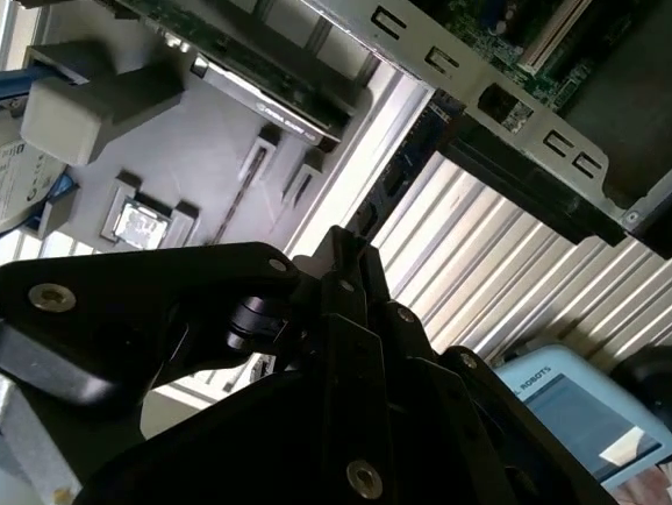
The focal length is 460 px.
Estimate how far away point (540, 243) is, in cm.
37.4
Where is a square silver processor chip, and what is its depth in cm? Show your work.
Pixel: (141, 226)
Edge pixels: (119, 216), (163, 238)
Size in the image = √((163 - 119)² + (238 - 216)²) = 49 px
Real size ≈ 3.6 cm
Depth = focal length × real size / size in the image = 460 × 3.6 / 49 = 33.8 cm
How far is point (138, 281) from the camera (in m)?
0.083
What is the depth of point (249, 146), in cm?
33.2
